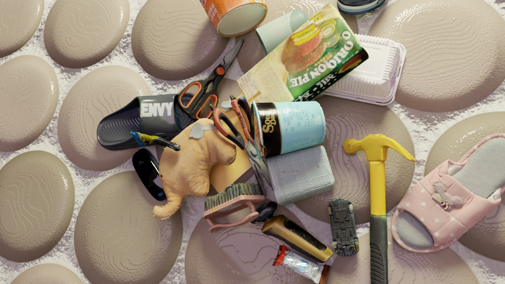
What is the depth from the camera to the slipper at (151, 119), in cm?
81.2
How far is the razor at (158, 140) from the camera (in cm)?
75.1
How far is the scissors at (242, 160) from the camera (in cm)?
72.7
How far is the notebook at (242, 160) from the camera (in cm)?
78.3
